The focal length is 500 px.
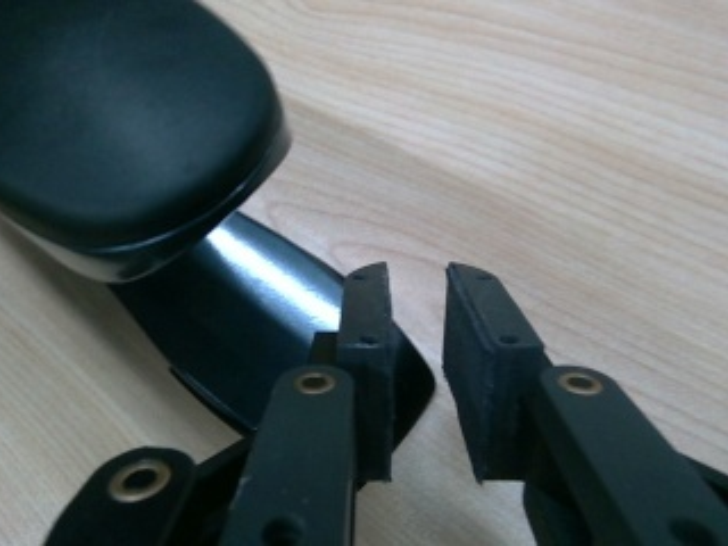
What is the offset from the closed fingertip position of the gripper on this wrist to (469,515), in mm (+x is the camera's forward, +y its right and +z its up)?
(5, 14, -51)

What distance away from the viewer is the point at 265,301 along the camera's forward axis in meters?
0.137

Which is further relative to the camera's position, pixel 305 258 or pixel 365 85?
pixel 365 85

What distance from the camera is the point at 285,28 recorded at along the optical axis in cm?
21.5

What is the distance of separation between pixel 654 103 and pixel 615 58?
1.00 inches

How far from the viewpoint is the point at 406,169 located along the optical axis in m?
0.169

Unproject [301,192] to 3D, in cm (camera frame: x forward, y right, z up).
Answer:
(17.1, -2.1, 2.8)

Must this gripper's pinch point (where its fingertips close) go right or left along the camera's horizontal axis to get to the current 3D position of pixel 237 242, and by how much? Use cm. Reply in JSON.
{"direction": "left", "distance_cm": 4.9}

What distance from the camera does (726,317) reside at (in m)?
0.130

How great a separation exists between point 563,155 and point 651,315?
2.36 inches

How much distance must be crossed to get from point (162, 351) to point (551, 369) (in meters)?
0.109

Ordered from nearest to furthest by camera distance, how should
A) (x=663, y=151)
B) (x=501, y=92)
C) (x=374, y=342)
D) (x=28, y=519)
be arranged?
(x=374, y=342) < (x=28, y=519) < (x=663, y=151) < (x=501, y=92)

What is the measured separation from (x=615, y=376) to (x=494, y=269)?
4.3 cm

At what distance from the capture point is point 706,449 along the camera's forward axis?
11.6 centimetres

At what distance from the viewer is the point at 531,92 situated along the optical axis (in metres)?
0.178

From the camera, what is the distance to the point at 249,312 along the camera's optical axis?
5.39 inches

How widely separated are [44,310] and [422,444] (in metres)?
0.128

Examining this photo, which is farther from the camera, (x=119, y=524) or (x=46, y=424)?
(x=46, y=424)

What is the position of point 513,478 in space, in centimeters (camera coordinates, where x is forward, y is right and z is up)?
(7.8, 2.4, -3.3)

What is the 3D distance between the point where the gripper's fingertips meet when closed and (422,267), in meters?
0.040

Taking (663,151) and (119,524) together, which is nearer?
(119,524)

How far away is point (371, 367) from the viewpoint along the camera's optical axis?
72 mm

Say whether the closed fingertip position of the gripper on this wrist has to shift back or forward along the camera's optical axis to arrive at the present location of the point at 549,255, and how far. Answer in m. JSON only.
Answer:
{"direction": "forward", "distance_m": 0.034}

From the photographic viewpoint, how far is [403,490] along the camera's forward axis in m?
0.122

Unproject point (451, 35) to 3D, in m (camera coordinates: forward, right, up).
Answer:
(0.199, 0.036, 0.096)

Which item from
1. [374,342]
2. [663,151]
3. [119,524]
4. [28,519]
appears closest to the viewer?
[119,524]
